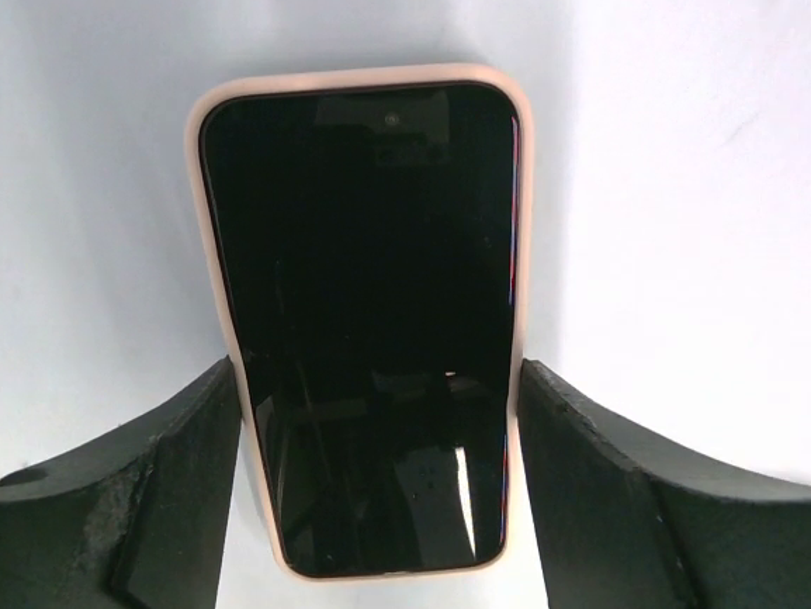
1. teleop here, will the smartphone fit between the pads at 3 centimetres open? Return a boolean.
False
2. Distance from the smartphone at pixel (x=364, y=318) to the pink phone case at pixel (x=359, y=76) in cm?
About 5.3 centimetres.
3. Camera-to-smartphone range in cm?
About 13.0 centimetres.
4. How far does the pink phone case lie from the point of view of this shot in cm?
About 11.0 centimetres.
